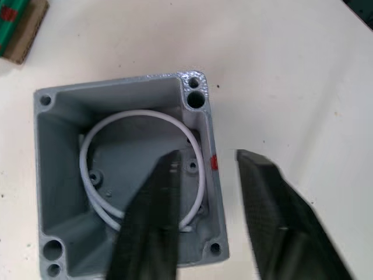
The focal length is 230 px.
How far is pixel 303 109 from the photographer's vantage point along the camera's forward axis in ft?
0.436

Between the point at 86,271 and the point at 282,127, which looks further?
the point at 282,127

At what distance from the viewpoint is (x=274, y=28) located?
139 millimetres

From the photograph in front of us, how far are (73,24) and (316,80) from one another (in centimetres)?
15.2

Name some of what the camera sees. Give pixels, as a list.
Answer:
- white wire (139, 169)

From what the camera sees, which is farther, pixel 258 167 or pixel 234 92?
pixel 234 92

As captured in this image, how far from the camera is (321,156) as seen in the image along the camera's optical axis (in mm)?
129

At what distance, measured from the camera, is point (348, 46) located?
13.8 cm

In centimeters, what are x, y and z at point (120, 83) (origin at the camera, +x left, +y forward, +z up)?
(2.6, 9.0, 2.2)

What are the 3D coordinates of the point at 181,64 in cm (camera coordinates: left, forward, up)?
(0.3, 13.5, 4.5)

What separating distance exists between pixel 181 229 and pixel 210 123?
5.3 cm

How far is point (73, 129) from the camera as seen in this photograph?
0.365 ft

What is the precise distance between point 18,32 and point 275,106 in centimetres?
15.3

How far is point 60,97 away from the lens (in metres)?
0.092

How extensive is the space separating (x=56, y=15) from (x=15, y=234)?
131 millimetres

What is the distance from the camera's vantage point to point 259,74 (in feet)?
0.443

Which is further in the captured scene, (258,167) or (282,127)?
(282,127)

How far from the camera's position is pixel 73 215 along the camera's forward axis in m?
0.103
